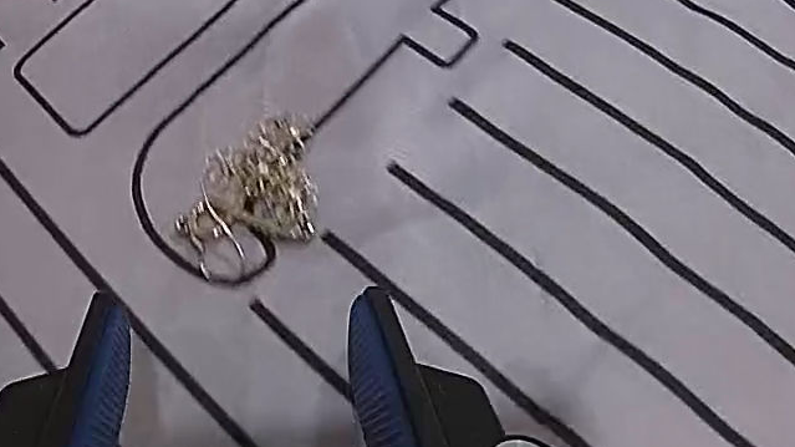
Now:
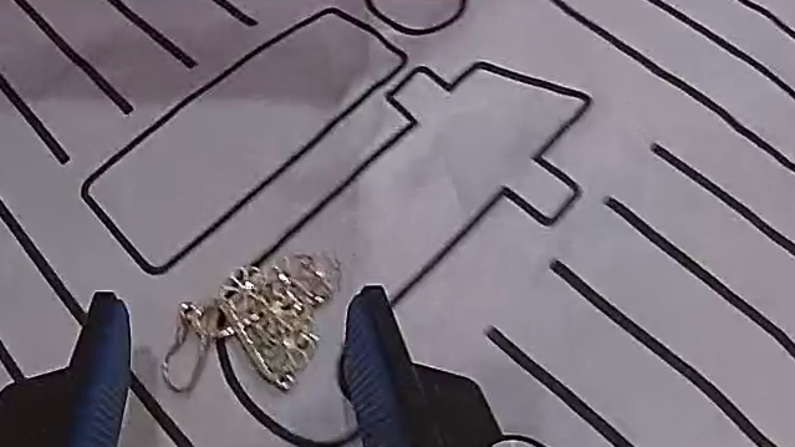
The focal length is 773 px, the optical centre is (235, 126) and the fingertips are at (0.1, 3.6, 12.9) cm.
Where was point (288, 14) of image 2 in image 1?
out of view
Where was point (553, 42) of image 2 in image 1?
out of view
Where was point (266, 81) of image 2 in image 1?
out of view
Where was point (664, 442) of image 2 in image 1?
[581, 272]
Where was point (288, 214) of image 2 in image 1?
[199, 74]
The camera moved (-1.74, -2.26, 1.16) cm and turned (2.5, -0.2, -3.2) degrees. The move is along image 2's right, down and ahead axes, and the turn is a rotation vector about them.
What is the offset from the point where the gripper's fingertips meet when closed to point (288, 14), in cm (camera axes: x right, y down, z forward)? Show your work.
Match in image 1: out of view, so can't triangulate
Depth by eye ≈ 19.0 cm
Right of the camera = (x − centre x) × depth ÷ focal length = (288 − 235) × 19.0 ÷ 773 = 1.3 cm
Down from the camera = (y − centre y) × depth ÷ focal length = (14 − 126) × 19.0 ÷ 773 = -2.8 cm
Offset = (right, down, depth) − fingertips = (1.3, -2.8, 19.0) − (0.1, 3.6, 12.9) = (1.2, -6.4, 6.1) cm
Between the fingers? no
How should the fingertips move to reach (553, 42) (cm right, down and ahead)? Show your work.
Match in image 1: out of view, so can't triangulate
Depth by eye ≈ 17.0 cm
Right of the camera ≈ 7.5 cm
Down from the camera ≈ -2.0 cm
Offset = (right, down, depth) − fingertips = (7.5, -2.0, 17.0) − (0.1, 3.6, 12.9) = (7.4, -5.6, 4.1) cm
Between the fingers? no
